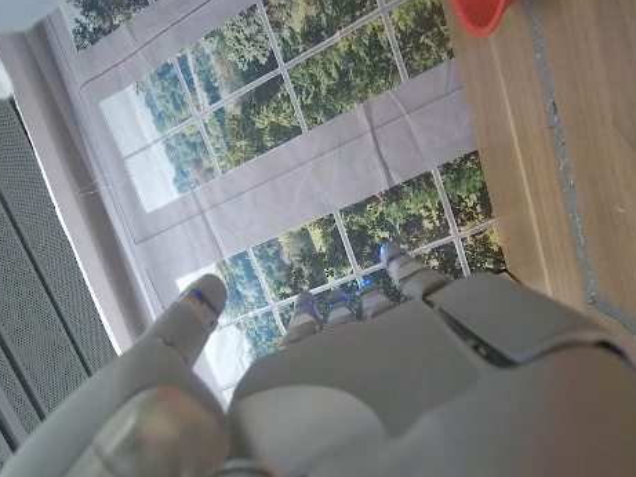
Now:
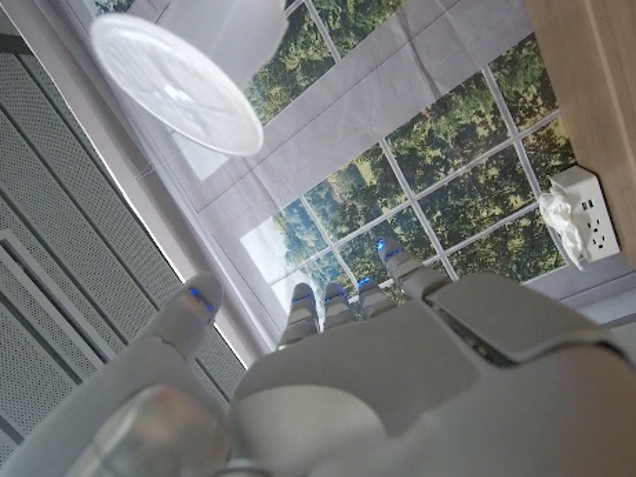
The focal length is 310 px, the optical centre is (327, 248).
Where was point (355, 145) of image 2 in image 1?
[309, 211]
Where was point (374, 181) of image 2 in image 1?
[323, 249]
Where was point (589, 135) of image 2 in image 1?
[516, 249]
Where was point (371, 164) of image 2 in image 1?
[323, 232]
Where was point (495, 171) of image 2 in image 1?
[436, 263]
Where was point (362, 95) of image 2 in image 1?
[323, 167]
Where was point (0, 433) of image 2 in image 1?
out of view
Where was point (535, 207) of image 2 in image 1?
hidden
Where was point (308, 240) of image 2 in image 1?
[248, 295]
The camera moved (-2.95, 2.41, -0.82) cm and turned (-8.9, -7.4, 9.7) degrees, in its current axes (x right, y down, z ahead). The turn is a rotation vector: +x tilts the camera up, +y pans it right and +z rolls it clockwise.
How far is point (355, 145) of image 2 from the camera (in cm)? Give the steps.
In image 1: (309, 211)
Lens distortion: small, but non-square pixels can throw off triangulation
Estimated depth ≈ 59.8 cm
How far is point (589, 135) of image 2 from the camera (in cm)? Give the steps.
In image 1: (516, 249)
Lens distortion: small, but non-square pixels can throw off triangulation
Estimated depth ≈ 45.1 cm
